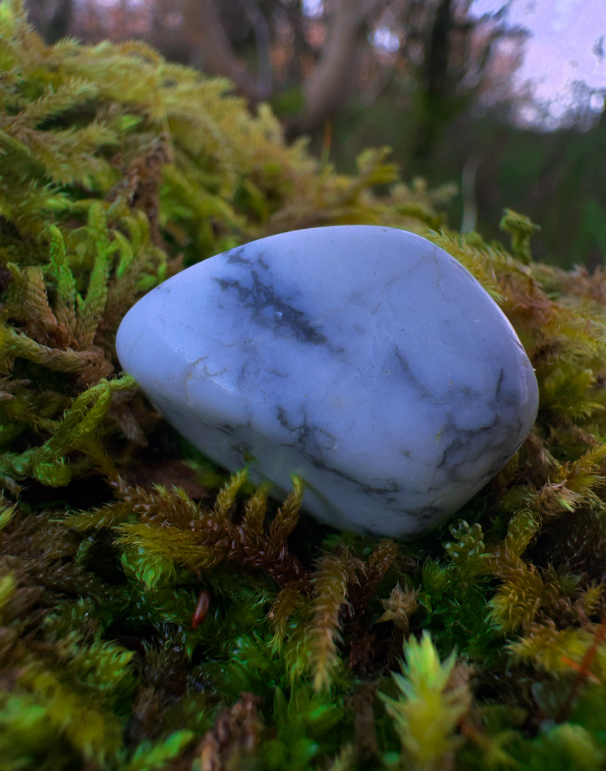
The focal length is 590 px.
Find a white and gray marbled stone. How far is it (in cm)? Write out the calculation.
Location: (339, 373)
Edges: (126, 318), (529, 422)
Span in the image = sqrt((529 - 126)^2 + (422 - 318)^2) = 416 px
True span: about 3.0 cm
Distance = focal length * true span / span in the image = 590 * 3.0 / 416 = 4.3 cm
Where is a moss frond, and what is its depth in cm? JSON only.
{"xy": [328, 611], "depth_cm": 3.6}
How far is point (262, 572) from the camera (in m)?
0.043
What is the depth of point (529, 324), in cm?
5.2
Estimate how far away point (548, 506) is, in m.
0.042
